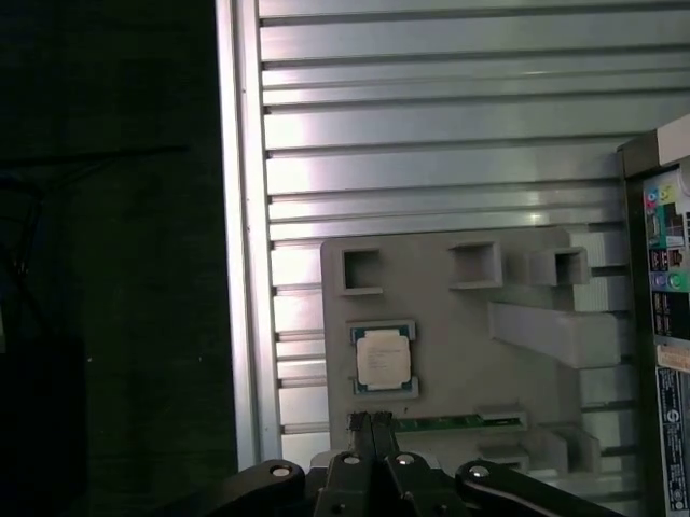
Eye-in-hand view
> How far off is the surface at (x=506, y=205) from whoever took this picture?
The surface at (x=506, y=205) sits about 37.6 centimetres away.
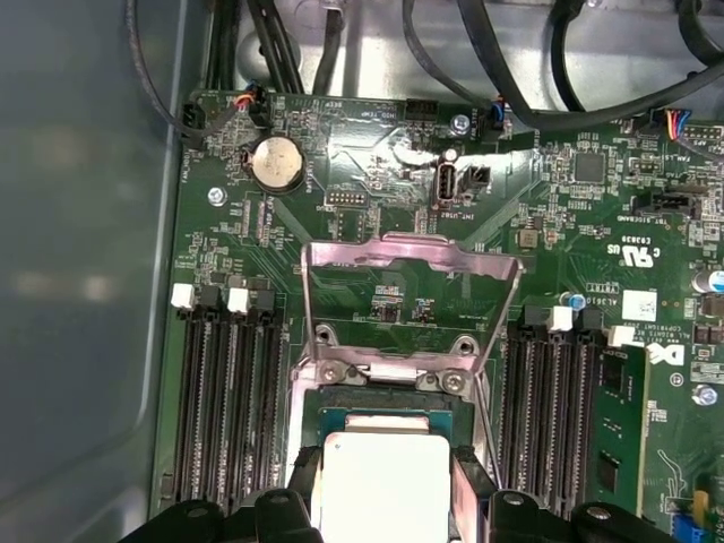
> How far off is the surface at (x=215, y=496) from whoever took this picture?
The surface at (x=215, y=496) sits about 17.2 centimetres away.
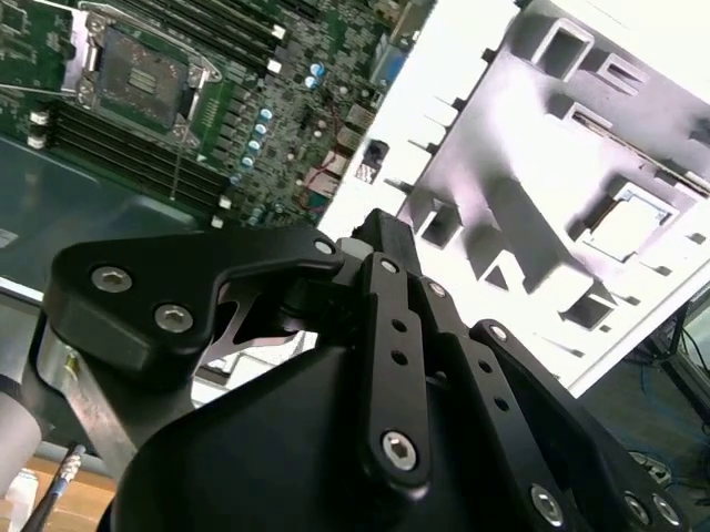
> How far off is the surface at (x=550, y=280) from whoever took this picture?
The surface at (x=550, y=280) sits about 25.2 centimetres away.
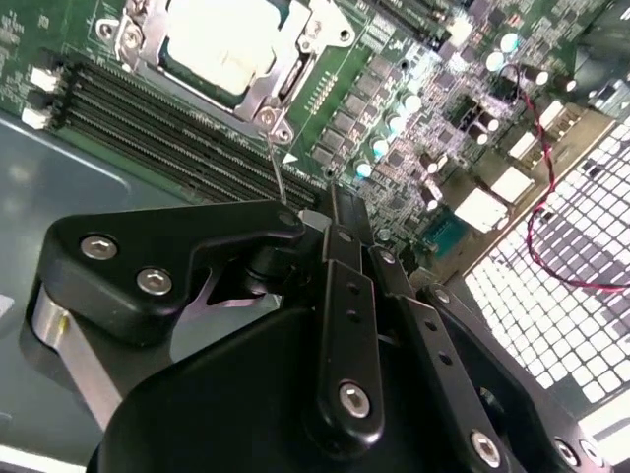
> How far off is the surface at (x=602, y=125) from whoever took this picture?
The surface at (x=602, y=125) sits about 17.4 centimetres away.
